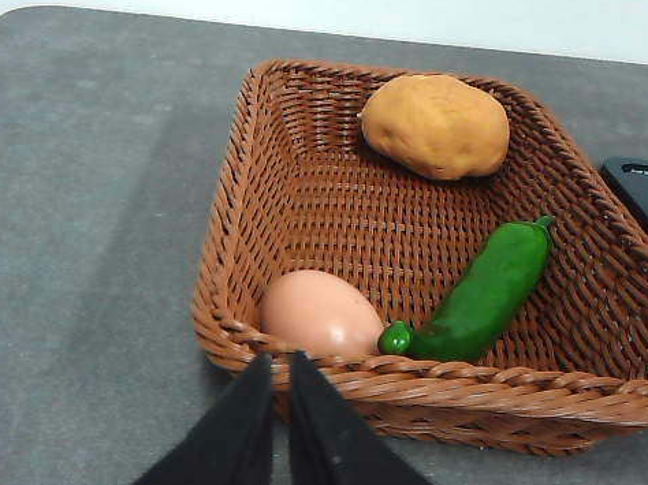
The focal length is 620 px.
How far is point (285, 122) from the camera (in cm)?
41.3
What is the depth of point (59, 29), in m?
0.63
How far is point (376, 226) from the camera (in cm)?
36.0
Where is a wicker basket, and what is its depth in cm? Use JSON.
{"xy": [244, 235], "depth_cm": 27.1}
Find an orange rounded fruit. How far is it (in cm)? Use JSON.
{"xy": [435, 126], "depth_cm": 37.2}
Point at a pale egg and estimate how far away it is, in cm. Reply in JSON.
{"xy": [319, 313], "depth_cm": 24.9}
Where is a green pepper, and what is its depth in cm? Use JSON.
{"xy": [484, 295], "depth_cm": 27.4}
